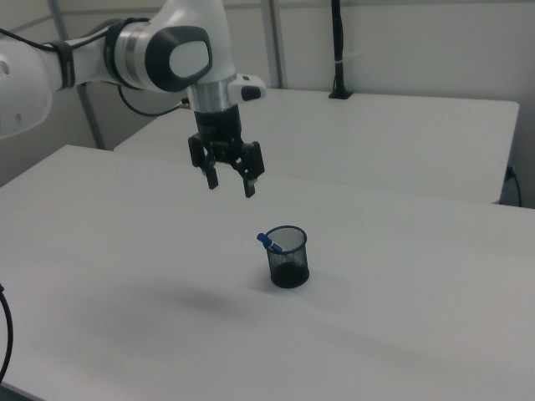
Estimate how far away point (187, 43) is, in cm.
70.9
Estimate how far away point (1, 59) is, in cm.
54.2
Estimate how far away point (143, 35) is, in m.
0.702
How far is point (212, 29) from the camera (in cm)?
75.4
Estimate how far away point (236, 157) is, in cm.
87.7
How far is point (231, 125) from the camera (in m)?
0.842
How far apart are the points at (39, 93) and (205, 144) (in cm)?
35.6
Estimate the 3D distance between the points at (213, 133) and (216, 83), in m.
0.087
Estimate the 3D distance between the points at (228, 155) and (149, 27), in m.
0.250
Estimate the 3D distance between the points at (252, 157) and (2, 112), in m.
0.400
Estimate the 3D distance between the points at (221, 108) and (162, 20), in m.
0.169
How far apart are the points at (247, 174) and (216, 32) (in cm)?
24.2
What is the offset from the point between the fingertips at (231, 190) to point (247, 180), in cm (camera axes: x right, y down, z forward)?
3.0, -1.8, -4.7
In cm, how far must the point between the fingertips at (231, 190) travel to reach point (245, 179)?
6.3
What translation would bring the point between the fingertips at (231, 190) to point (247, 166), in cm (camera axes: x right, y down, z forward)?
2.9, -4.2, -4.2
